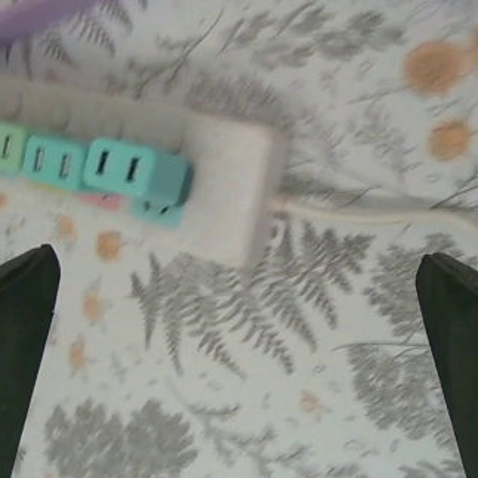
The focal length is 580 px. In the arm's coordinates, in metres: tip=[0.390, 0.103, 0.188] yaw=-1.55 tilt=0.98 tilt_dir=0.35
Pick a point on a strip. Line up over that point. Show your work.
Strip: at (228, 175)
Spot straight below the gripper: (385, 234)
Error right in the image ≈ -0.077 m
Error up in the image ≈ 0.032 m
Image right, in the arm's axes = (cos(yaw), sin(yaw)) = (cos(-1.55), sin(-1.55)) = (0.021, -1.000)
Image up, in the arm's axes = (-sin(yaw), cos(yaw)) = (1.000, 0.021)
Move = error right × image right + error up × image up = -0.077 × (0.021, -1.000) + 0.032 × (1.000, 0.021) = (0.030, 0.078) m
Goal = tip + move = (0.390, 0.103) + (0.030, 0.078) = (0.420, 0.181) m
Distance to move = √(0.030² + 0.078²) = 0.084 m
Lined up to begin with (within 0.02 m)? 0.084 ≥ 0.02, so no
